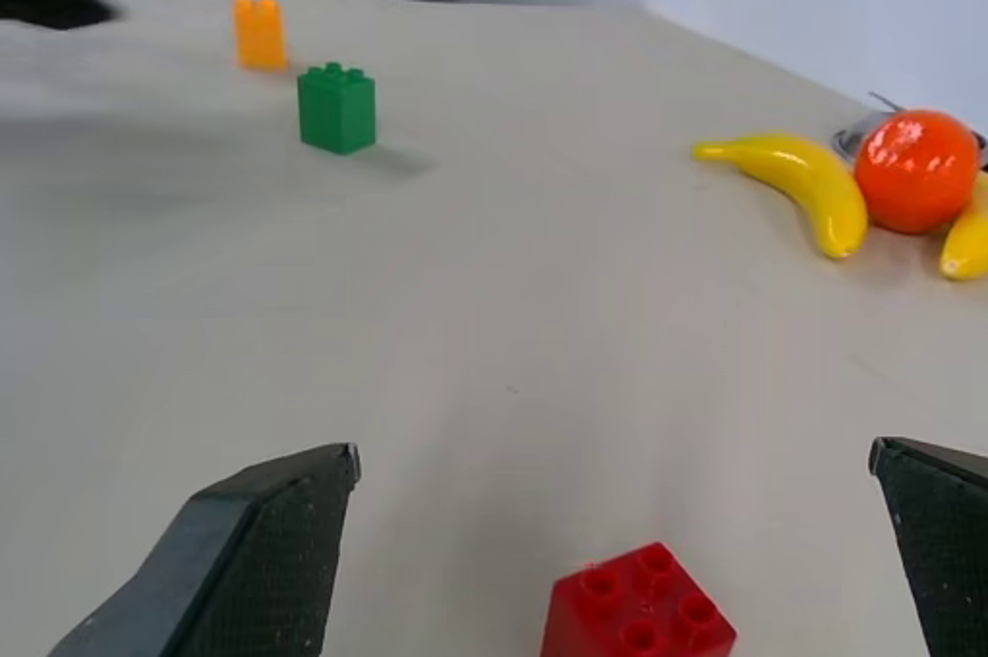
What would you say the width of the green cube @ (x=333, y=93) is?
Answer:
4.2 cm.
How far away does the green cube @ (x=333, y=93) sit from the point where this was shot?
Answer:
42.8 cm.
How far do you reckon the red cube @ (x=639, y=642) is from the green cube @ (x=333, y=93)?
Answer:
37.8 cm.
